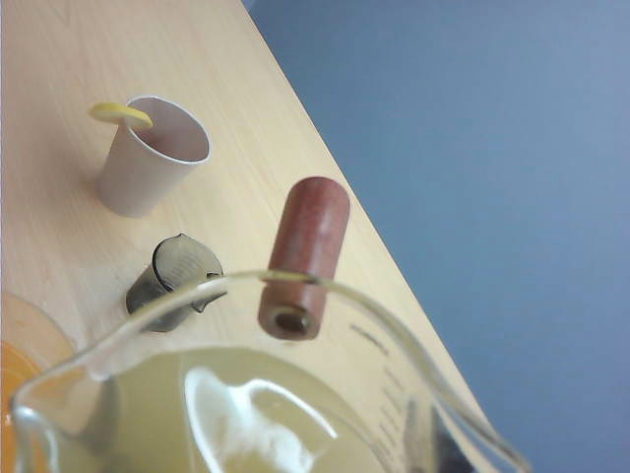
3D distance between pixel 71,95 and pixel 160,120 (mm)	125
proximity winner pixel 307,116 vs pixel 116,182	pixel 116,182
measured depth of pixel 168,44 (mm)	625
